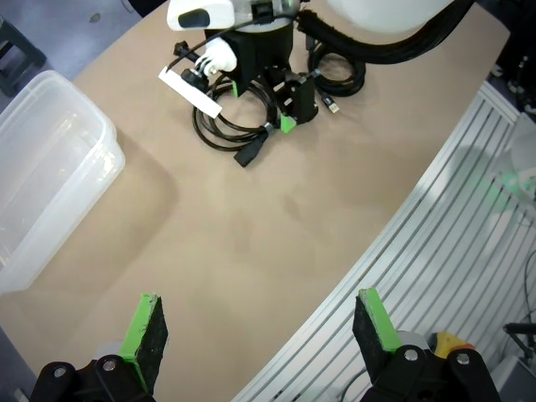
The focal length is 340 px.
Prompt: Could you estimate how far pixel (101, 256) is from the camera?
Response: I'd say 47.5 cm.

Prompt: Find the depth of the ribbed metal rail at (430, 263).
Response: The ribbed metal rail at (430, 263) sits about 61.9 cm away.

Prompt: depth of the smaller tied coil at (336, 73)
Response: Close to 55.5 cm.

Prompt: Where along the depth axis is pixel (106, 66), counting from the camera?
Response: Around 56.5 cm.

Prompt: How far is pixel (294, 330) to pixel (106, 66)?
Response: approx 56.7 cm

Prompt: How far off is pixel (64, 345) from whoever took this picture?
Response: The camera is 43.8 cm from pixel (64, 345).

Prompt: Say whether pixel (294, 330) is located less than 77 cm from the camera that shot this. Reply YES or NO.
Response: YES

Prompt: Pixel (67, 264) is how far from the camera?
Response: I'd estimate 47.1 cm.

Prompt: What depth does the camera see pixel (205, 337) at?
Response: It's about 44.8 cm away.

